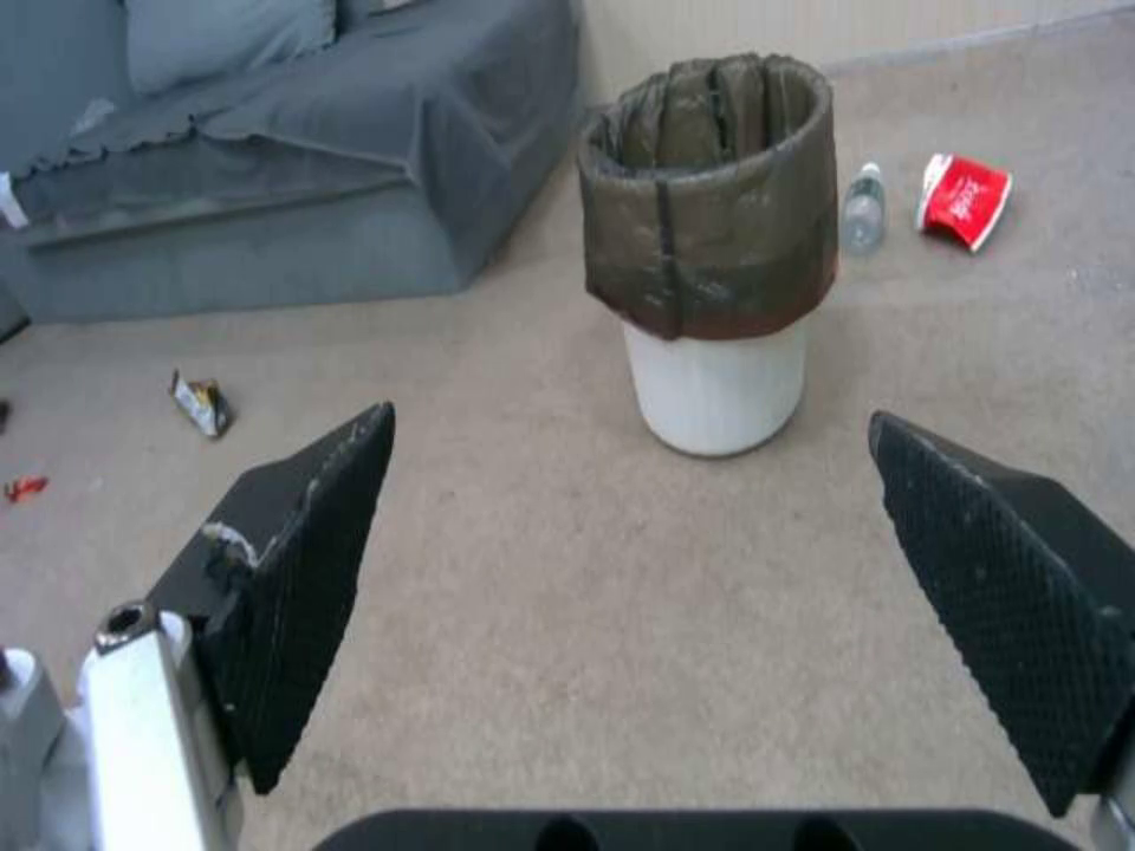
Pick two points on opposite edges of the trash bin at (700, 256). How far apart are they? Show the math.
True span ≈ 23.6 cm
Opposite edges: (587, 264), (836, 248)
Span in pixels = √((836 - 587)² + (264 - 248)²) = 250 px
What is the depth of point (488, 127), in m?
1.02
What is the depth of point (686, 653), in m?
0.50
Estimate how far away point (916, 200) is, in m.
0.89
